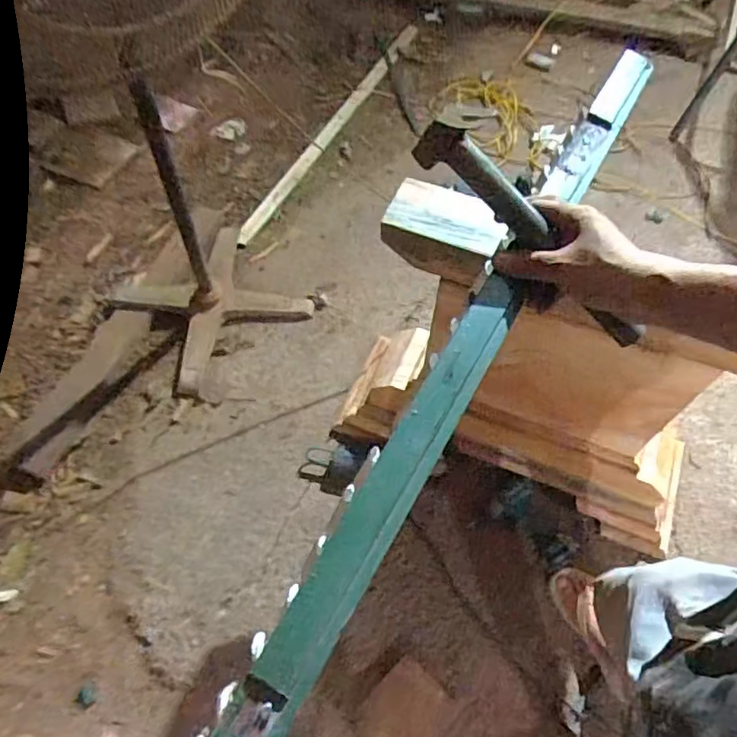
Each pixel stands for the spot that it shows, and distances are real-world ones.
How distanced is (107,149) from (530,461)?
1.491 metres

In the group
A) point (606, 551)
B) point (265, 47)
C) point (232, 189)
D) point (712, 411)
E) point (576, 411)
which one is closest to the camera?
point (576, 411)

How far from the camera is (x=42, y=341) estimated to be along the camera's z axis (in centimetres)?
149.0

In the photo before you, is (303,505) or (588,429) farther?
(303,505)

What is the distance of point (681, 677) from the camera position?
325 mm

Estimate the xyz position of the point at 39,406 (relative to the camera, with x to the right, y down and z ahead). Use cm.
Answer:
(-77.8, 9.0, 141.2)

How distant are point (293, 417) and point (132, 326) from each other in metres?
0.489

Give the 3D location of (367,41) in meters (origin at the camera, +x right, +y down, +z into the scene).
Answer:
(-0.003, -1.074, 1.961)

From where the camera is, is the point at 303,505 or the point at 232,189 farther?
the point at 232,189

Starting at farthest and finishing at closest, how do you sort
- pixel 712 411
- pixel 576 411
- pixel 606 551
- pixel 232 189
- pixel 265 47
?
pixel 265 47, pixel 232 189, pixel 712 411, pixel 606 551, pixel 576 411

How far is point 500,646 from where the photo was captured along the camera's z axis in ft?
3.904

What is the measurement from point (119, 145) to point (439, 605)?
1.555 metres

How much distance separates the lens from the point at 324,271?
162.0cm

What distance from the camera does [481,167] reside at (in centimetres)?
49.3

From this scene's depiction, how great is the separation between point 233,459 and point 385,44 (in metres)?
1.526

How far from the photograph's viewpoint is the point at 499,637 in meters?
1.197

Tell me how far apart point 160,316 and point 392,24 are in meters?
1.557

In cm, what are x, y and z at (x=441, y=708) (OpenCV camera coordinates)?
(13.9, 64.8, 113.7)

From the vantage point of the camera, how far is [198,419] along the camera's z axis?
4.578 feet

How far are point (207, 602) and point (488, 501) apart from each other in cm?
62.2

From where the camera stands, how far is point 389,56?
2013mm

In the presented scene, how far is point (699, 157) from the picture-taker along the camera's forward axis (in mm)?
1917

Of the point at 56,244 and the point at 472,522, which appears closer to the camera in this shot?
the point at 472,522
